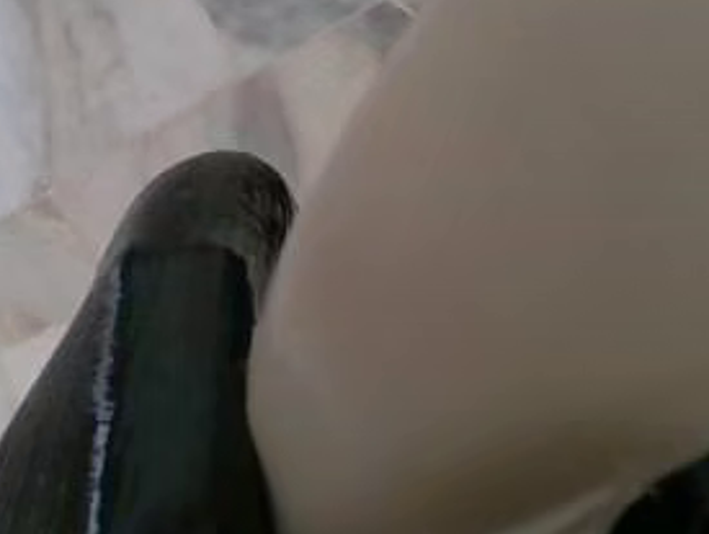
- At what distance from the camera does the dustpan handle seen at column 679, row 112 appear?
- Close to 3 inches.
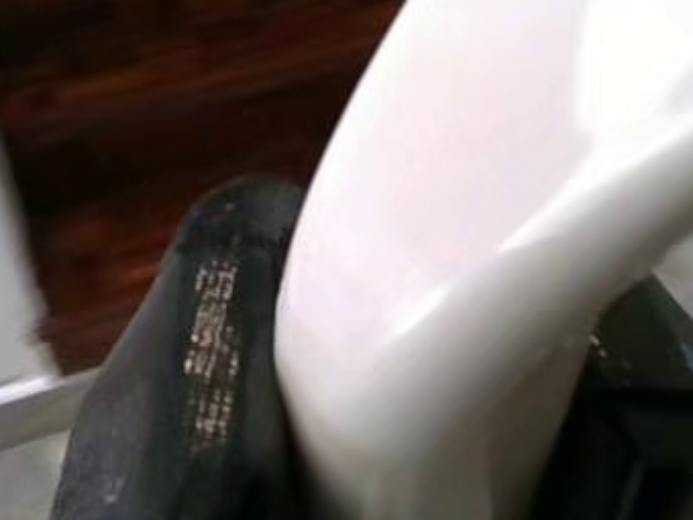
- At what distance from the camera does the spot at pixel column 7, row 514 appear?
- Close to 39 inches.
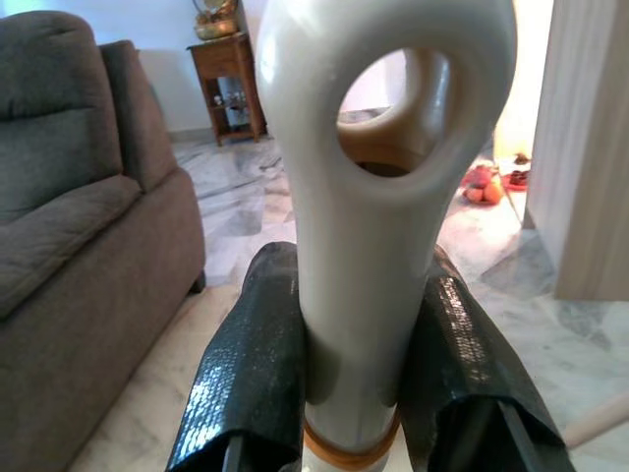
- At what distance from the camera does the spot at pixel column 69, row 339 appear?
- Close to 33 inches.
